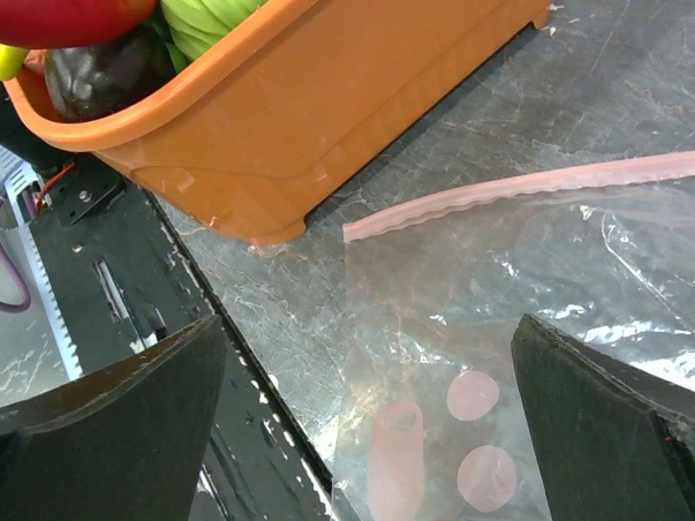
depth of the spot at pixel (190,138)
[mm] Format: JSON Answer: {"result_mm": 258}
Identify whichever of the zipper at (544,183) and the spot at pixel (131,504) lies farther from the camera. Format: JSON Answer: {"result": "zipper at (544,183)"}
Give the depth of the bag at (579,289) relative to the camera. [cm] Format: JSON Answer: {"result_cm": 29.1}
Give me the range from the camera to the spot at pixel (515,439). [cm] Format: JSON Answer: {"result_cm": 27.0}
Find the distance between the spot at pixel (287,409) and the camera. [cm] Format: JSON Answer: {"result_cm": 33.7}
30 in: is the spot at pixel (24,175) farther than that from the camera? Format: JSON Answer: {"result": false}
